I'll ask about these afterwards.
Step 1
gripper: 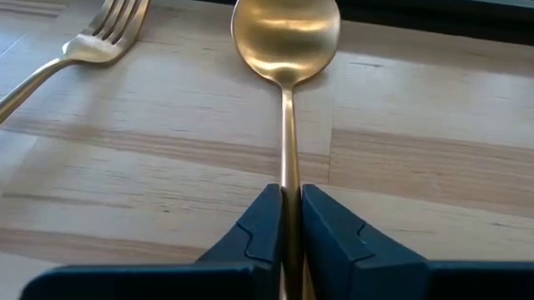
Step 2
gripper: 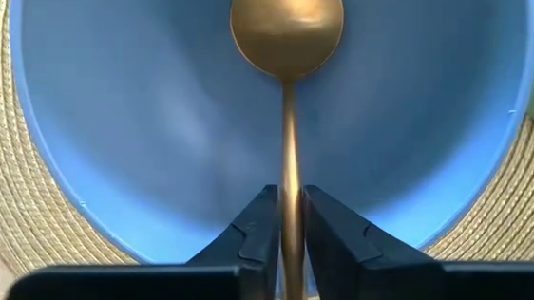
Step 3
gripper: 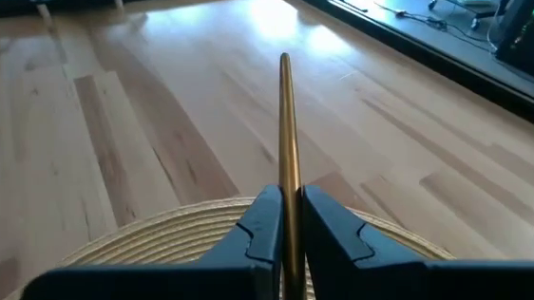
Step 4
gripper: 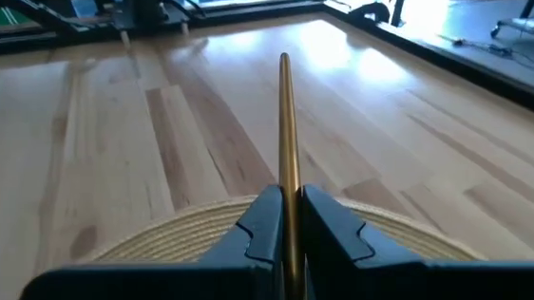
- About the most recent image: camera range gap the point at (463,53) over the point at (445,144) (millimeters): 2343
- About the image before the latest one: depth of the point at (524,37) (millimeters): 2297
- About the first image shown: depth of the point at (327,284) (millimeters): 75
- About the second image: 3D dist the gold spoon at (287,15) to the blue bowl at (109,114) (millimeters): 81
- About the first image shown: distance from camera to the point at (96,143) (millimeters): 112
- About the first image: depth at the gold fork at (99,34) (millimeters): 137
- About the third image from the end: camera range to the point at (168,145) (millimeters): 126
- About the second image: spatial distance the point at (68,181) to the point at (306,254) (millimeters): 79
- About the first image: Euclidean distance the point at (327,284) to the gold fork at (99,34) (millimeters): 139
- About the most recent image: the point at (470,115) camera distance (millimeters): 349
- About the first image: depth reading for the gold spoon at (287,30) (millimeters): 133
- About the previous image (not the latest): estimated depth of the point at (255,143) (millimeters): 281
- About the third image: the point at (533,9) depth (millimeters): 2230
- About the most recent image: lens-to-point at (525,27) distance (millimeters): 2767
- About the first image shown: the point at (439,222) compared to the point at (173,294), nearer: point at (173,294)
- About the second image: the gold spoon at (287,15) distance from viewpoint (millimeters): 126
